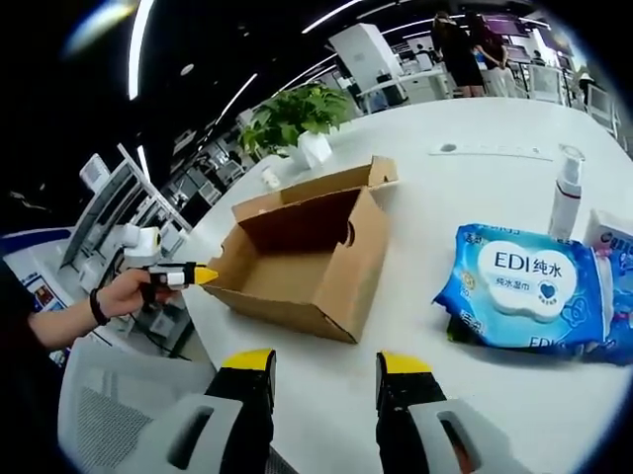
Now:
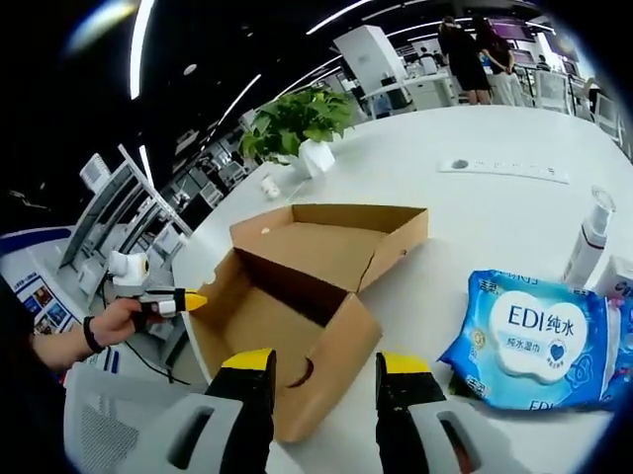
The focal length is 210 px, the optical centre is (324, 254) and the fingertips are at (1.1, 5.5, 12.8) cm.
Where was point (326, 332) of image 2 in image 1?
[328, 279]
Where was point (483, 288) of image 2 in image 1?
[468, 241]
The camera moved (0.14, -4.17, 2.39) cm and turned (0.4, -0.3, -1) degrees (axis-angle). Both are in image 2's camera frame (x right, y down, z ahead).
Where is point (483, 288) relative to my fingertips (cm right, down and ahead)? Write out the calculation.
Match in image 1: (468, 241)
Lens distortion: too large to triangulate
Depth by eye ~ 15.2 cm
Right of the camera ~ 14.7 cm
Down from the camera ~ 3.2 cm
From the fingertips = (right, down, depth) - fingertips = (14.7, 3.2, 15.2) - (1.1, 5.5, 12.8) = (13.6, -2.3, 2.4) cm
Between the fingers? no
